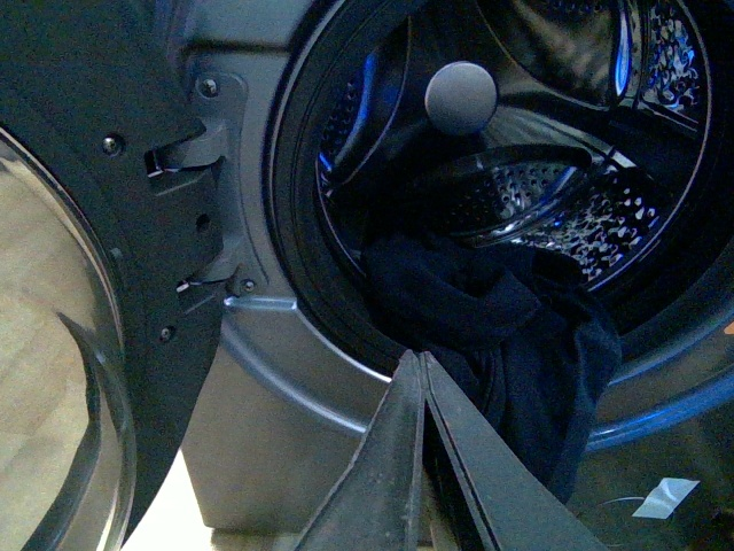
Looking at this photo, what's the depth of the dark gasket near (302, 264), in mm?
Answer:
about 348 millimeters
Say the depth of the dark navy garment near (505, 344). Report lengths in mm.
Answer:
about 401 millimeters
Report the depth value at the round grey knob near (462, 96). Report lengths in mm.
Answer:
about 683 millimeters
distance camera the spot at pixel (721, 225)
Report lengths in mm.
Answer:
about 368 millimeters
How far from the spot at pixel (643, 321) is the spot at pixel (646, 402), in mm?
Answer:
about 84 millimeters
